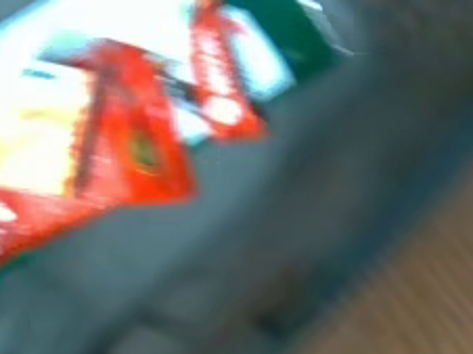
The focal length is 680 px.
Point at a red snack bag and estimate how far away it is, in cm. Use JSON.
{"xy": [233, 118], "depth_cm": 44.2}
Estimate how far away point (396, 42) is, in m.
0.444
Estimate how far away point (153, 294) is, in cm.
43.3
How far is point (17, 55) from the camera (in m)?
0.434
